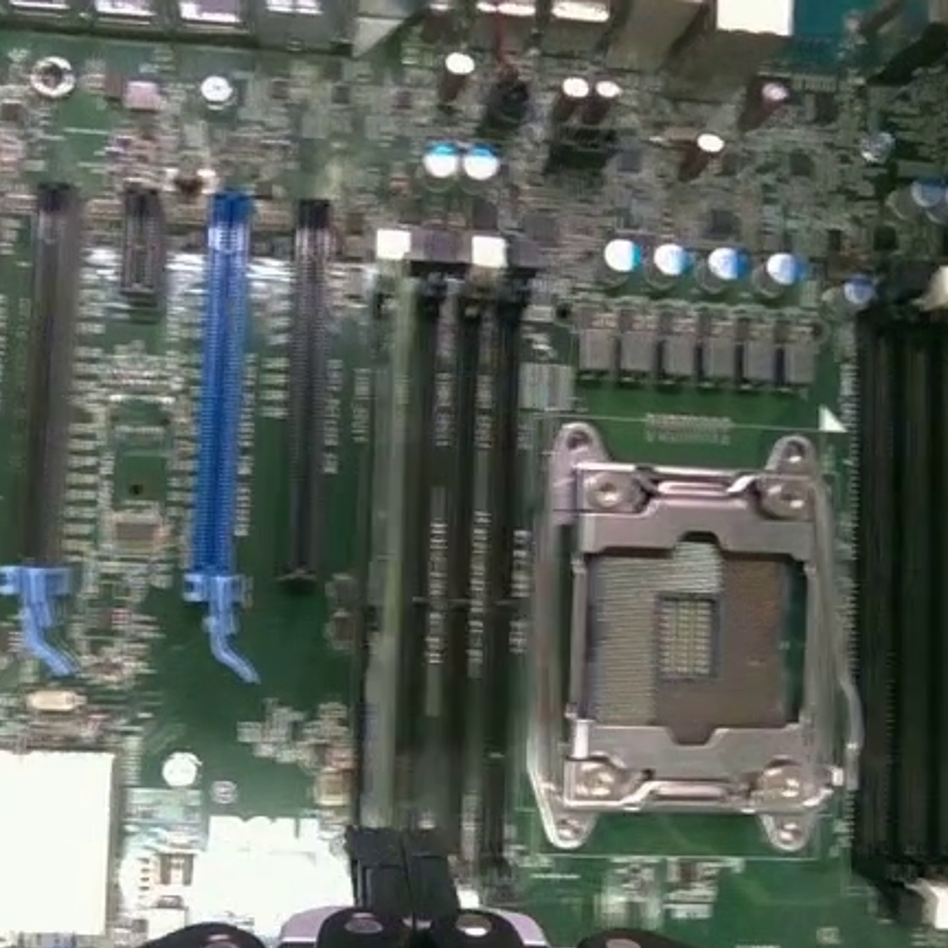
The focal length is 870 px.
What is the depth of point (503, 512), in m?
0.21
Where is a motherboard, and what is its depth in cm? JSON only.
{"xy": [295, 422], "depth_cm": 20.8}
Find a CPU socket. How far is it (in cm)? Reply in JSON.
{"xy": [694, 685], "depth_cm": 20.9}
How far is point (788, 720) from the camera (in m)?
0.21
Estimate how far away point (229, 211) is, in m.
0.20
